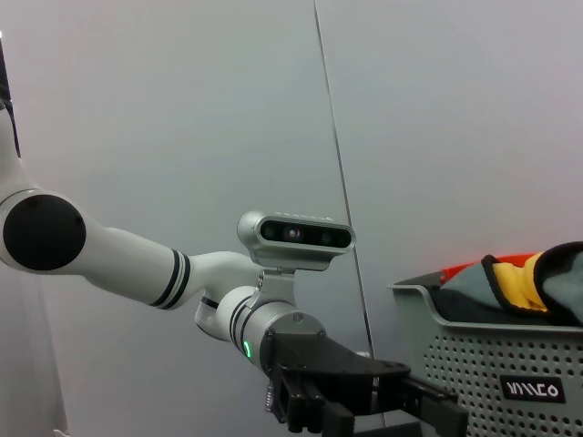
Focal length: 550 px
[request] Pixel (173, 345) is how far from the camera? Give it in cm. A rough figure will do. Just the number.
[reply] 71
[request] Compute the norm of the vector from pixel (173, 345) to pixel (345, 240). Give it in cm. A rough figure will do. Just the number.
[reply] 35
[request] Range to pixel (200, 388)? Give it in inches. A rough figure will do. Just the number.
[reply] 28
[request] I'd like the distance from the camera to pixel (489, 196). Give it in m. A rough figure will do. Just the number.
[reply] 0.77
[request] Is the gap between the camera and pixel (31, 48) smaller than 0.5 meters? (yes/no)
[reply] No
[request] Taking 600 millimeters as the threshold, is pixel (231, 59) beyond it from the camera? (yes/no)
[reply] Yes
